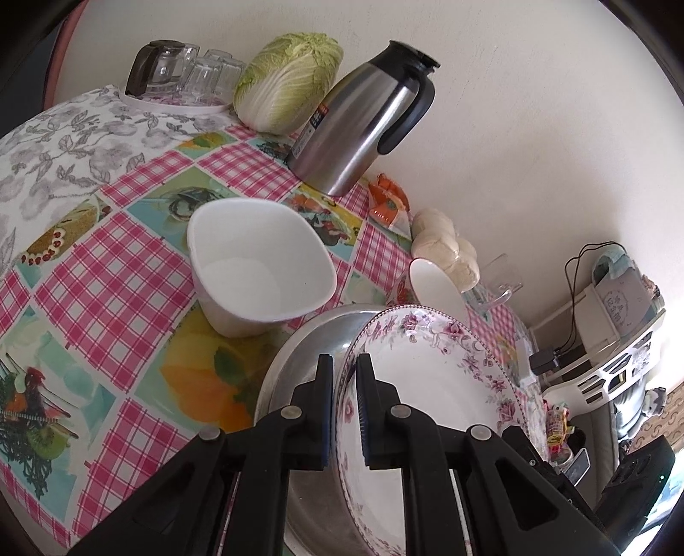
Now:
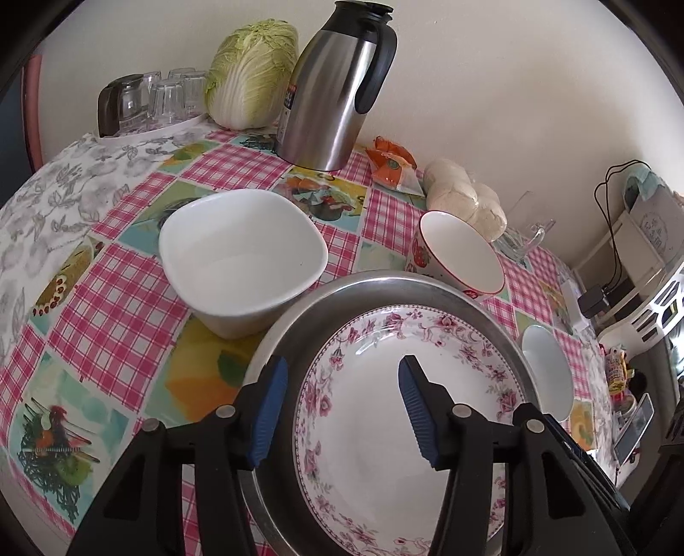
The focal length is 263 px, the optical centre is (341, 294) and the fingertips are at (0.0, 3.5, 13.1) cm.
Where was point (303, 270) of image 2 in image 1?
[310, 294]
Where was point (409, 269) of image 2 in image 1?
[390, 305]
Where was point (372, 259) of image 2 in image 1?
[358, 289]
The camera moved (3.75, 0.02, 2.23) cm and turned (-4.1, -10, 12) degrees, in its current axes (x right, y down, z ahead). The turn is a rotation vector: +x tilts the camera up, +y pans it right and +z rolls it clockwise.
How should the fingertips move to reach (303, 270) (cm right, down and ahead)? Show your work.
Same point in image 1: (310, 294)
Lens distortion: small
With the camera's turn undone = (310, 294) rotated by (4.1, 10, -12) degrees = (354, 277)
Shift in x = 354 - 303 = 51 px
Pixels from centre = 354 - 341 = 13 px
Depth = (focal length × move right - pixels from centre × move ahead) / shift = (263 × 3.75 - 13 × 2.23) / 51 = (986.25 - 28.99) / 51 = 957.26 / 51 = 18.8 cm
Right of the camera = (x - centre x) × depth / focal length = (303 - 341) × 18.8 / 263 = -2.7 cm
Down from the camera = (y - centre y) × depth / focal length = (270 - 294) × 18.8 / 263 = -1.7 cm
From the fingertips = (right, down, depth) - fingertips = (-2.7, -1.7, 18.8) - (0.0, 3.5, 13.1) = (-2.7, -5.2, 5.7) cm
Would closing now pinch that exact spot? no
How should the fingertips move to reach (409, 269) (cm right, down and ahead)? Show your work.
Same point in image 1: (390, 305)
Lens distortion: small
With the camera's turn undone = (390, 305) rotated by (4.1, 10, -12) degrees = (439, 270)
Shift in x = 439 - 409 = 30 px
Pixels from centre = 439 - 341 = 98 px
Depth = (focal length × move right - pixels from centre × move ahead) / shift = (263 × 3.75 - 98 × 2.23) / 30 = (986.25 - 218.54) / 30 = 767.71 / 30 = 25.6 cm
Right of the camera ≈ 6.9 cm
Down from the camera ≈ -2.4 cm
From the fingertips = (right, down, depth) - fingertips = (6.9, -2.4, 25.6) - (0.0, 3.5, 13.1) = (6.9, -5.9, 12.5) cm
Would closing now pinch that exact spot? no
